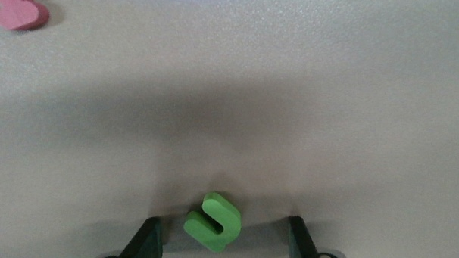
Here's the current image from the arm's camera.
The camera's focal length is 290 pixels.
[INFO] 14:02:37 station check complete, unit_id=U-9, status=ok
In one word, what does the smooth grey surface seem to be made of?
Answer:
Metal
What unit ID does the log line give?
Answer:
U-9
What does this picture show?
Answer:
A green, letter-like piece sits between two black gripper fingers against a plain grey surface, with part of a pink piece at the top left.
I'd like to know the vertical offset, gripper frame, from my fingers' line to the green letter at (229,225). Answer in a sentence.
Answer:
In end-effector coordinates, the vertical delta from the gripper's pointing axis to the green letter at (229,225) is 1.2 cm up.
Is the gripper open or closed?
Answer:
The gripper is open, with a gap between its two fingers.
